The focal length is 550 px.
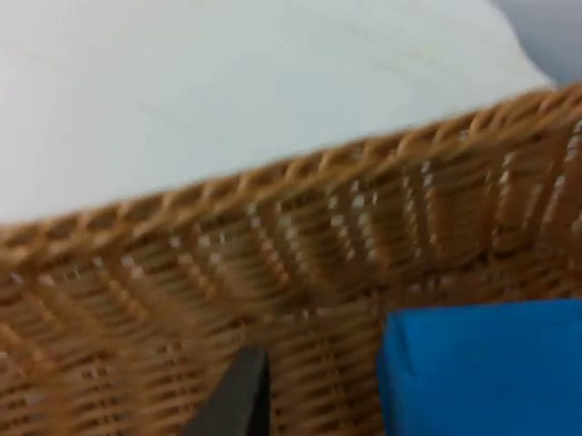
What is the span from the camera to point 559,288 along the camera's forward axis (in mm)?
212

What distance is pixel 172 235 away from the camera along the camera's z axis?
17.0cm

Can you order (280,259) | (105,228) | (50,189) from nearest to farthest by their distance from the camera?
(105,228)
(280,259)
(50,189)

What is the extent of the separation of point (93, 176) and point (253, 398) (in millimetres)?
189

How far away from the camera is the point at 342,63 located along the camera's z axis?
0.910 feet

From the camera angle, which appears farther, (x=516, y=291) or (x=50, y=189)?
(x=50, y=189)

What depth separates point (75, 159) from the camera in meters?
0.255

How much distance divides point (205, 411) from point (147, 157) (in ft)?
0.615

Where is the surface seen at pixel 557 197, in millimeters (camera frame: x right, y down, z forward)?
(100, -13, 208)

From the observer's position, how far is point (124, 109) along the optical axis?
0.267 meters

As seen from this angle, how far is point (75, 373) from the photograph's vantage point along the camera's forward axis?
0.198 m

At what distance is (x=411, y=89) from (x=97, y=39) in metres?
0.162

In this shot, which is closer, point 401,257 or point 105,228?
point 105,228

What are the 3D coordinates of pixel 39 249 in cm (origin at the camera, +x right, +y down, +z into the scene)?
(-7.2, 0.5, 16.2)

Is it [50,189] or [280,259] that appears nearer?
[280,259]

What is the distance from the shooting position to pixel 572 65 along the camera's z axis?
28.3 centimetres

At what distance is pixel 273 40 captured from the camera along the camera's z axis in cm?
28.5

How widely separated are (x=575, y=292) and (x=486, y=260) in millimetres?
33

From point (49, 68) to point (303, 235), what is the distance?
0.177m

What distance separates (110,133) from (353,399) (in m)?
0.163

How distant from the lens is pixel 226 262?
0.603 feet

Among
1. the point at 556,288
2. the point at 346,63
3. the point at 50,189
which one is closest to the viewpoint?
the point at 556,288

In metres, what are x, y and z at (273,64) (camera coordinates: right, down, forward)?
(-0.008, -0.085, 0.278)
